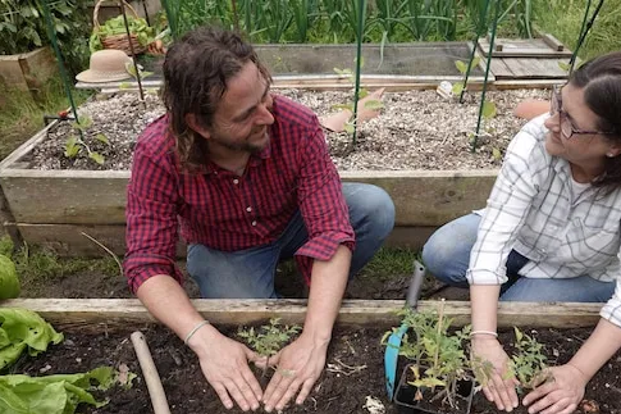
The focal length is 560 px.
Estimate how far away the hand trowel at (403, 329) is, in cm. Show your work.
Endpoints: (420, 262), (386, 392)
Physical size ≈ 37.1 cm
Apparent size = √((420 - 386)² + (392 - 262)²) = 134 px
Depth = focal length × physical size / apparent size = 560 × 37.1 / 134 = 155.0 cm
